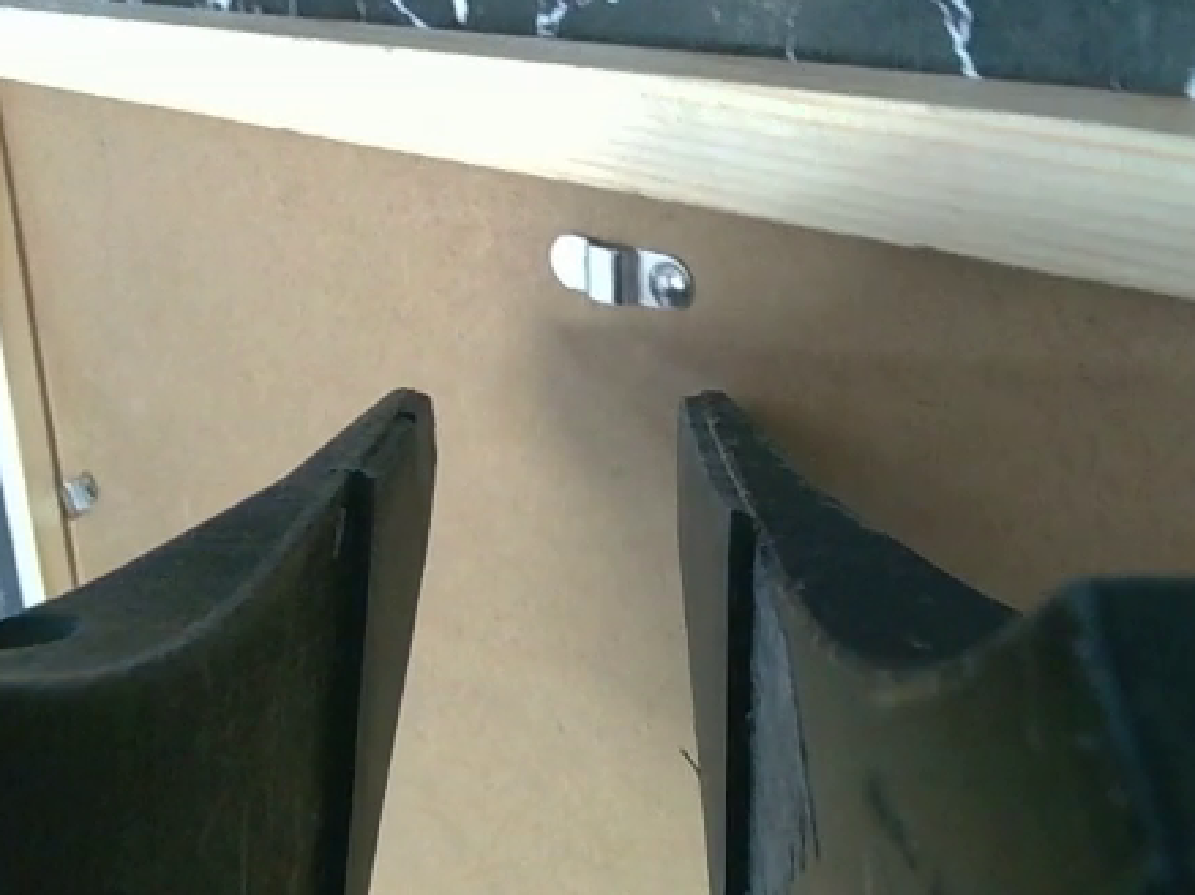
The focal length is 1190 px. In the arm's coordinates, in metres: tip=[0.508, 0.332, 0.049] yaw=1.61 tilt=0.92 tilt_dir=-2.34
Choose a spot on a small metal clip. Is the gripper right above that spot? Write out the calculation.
Small metal clip: pixel (620, 274)
Where the gripper would land: (649, 379)
Offset right in the picture ≈ -0.004 m
Offset up in the picture ≈ 0.014 m
Picture right, in the arm's axes = (cos(yaw), sin(yaw)) = (cos(1.61), sin(1.61)) = (-0.039, 0.999)
Picture up, in the arm's axes = (-sin(yaw), cos(yaw)) = (-0.999, -0.039)
Move = offset right * picture right + offset up * picture up = -0.004 * (-0.039, 0.999) + 0.014 * (-0.999, -0.039) = (-0.014, -0.005) m
Target = tip + move = (0.508, 0.332) + (-0.014, -0.005) = (0.494, 0.327) m
Length of the move = sqrt((-0.014)^2 + (-0.005)^2) = 0.015 m
Lined up (within 0.02 m)? 0.015 < 0.02, so yes
